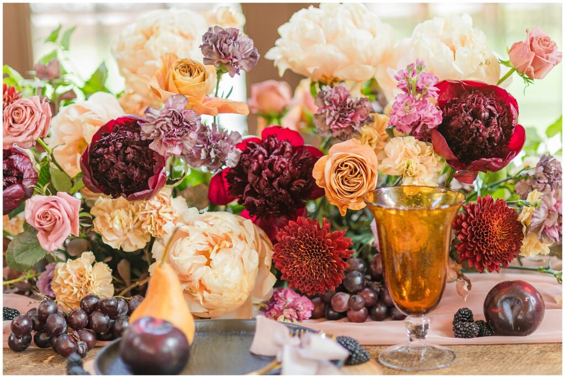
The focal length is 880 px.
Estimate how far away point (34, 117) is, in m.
0.926
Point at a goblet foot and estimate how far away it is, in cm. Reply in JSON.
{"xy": [416, 357], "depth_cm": 83.9}
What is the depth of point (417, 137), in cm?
92.8
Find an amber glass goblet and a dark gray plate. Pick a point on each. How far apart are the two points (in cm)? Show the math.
Amber glass goblet: pixel (416, 264), depth: about 82.4 cm
Dark gray plate: pixel (206, 350), depth: about 82.5 cm
Offset in the image plane: about 21.3 cm
Depth offset = 82.5 - 82.4 = 0.1 cm
Distance = sqrt(offset in the image plane^2 + depth offset^2) = sqrt(21.3^2 + 0.1^2) = 21.3 cm
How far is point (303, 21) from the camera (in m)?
0.994
